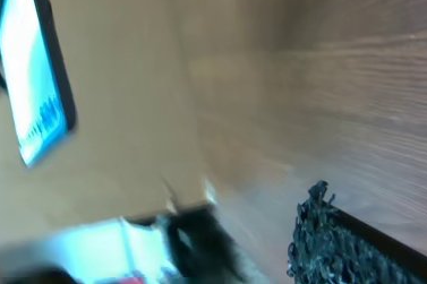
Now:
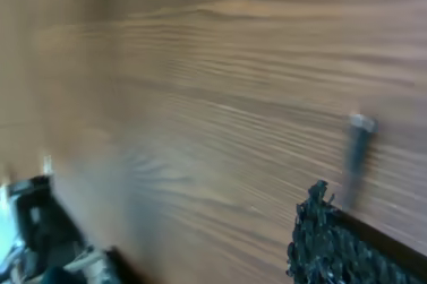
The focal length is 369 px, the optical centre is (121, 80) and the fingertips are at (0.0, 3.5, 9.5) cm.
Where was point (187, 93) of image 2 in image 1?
[412, 130]
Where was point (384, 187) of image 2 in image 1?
out of view
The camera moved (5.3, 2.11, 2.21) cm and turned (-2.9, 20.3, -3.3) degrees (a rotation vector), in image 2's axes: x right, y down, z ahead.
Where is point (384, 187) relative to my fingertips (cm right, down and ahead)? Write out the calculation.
Same point in image 1: out of view, so can't triangulate
Depth ≈ 18.8 cm
Right of the camera ≈ 13.6 cm
Down from the camera ≈ 5.5 cm
From the fingertips = (right, down, depth) - fingertips = (13.6, 5.5, 18.8) - (0.0, 3.5, 9.5) = (13.6, 2.0, 9.3) cm
Between the fingers? no
